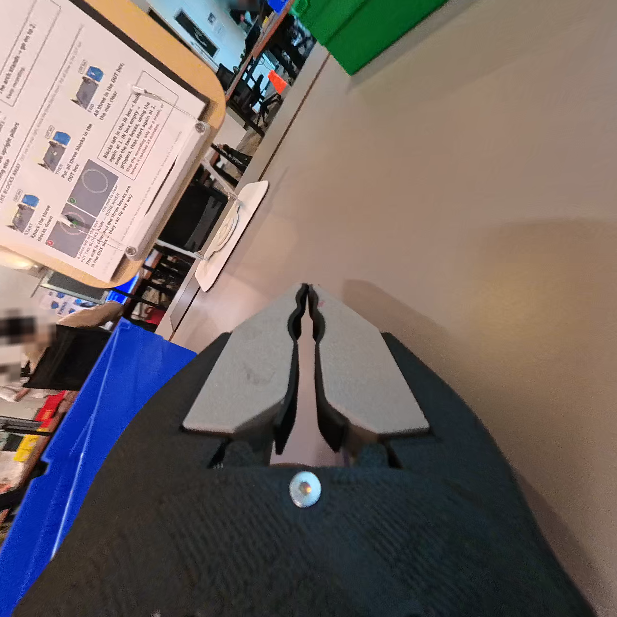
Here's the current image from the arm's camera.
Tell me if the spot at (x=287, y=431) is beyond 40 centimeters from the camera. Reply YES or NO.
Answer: NO
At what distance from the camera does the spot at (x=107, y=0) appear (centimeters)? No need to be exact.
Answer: 31 centimeters
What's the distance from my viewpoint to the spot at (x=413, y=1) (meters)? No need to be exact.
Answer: 0.26 meters
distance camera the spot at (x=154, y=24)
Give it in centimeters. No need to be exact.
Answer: 32 centimeters
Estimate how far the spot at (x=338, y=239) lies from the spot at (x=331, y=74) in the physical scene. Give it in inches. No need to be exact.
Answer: 15 inches
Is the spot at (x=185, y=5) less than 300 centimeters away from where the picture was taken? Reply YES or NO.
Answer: NO
